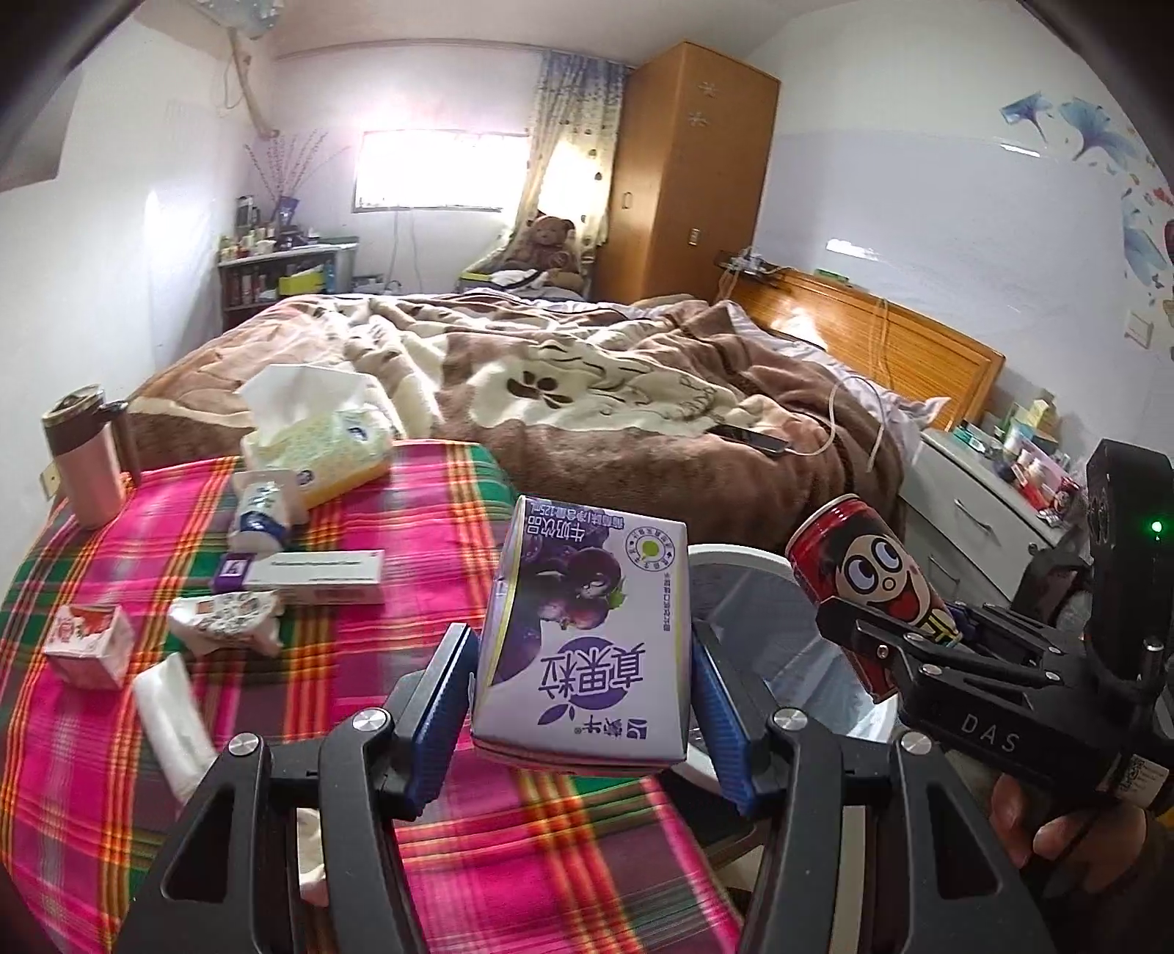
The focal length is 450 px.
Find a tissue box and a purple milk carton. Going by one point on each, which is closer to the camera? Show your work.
Tissue box: pixel (323, 434), depth ~ 35.4 cm
Purple milk carton: pixel (588, 632), depth ~ 10.6 cm
Compare the depths: 10.6 < 35.4
Closer: purple milk carton
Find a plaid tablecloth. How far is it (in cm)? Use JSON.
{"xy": [412, 558], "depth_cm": 32.7}
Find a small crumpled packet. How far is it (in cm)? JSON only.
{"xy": [227, 620], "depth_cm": 21.0}
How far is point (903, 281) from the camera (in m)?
1.11
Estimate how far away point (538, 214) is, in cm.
215.4
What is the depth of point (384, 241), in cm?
206.7
